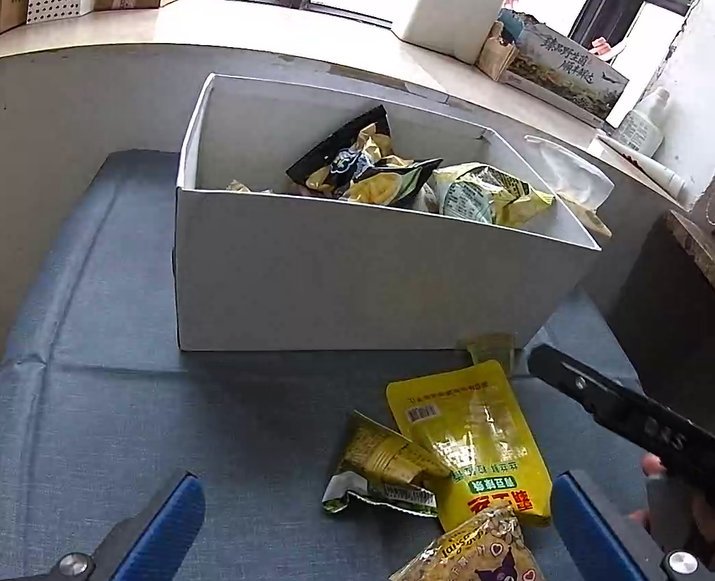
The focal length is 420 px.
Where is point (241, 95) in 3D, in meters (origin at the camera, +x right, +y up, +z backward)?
(-0.103, 0.176, -0.335)

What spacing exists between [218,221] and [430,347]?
19.0 centimetres

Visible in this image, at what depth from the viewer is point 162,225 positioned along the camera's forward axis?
34.1cm

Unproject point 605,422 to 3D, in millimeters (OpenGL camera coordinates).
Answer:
(105, -53, -148)

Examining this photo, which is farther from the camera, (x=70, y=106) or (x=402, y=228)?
(x=70, y=106)

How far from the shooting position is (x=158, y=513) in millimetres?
79

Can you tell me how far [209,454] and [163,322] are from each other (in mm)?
103

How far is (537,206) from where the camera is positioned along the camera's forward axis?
12.97 inches

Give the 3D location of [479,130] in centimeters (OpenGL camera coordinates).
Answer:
(12.6, 17.3, -41.1)

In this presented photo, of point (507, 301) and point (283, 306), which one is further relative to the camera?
point (507, 301)

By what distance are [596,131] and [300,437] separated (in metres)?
0.903

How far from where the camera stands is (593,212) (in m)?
0.458

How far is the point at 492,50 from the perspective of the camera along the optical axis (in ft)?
2.281

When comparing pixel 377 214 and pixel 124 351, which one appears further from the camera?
pixel 124 351

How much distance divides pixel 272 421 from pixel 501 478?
14.5 centimetres

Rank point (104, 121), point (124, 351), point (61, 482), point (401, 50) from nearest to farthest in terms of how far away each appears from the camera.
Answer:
point (61, 482) → point (124, 351) → point (104, 121) → point (401, 50)

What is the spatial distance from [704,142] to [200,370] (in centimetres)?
89.9

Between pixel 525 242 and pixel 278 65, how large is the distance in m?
0.318

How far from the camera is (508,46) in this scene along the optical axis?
64.9 centimetres

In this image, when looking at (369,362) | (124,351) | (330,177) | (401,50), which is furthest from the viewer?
(401,50)

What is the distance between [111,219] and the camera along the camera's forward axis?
0.329 m

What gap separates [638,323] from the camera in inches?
33.21

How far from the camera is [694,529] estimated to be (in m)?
0.133
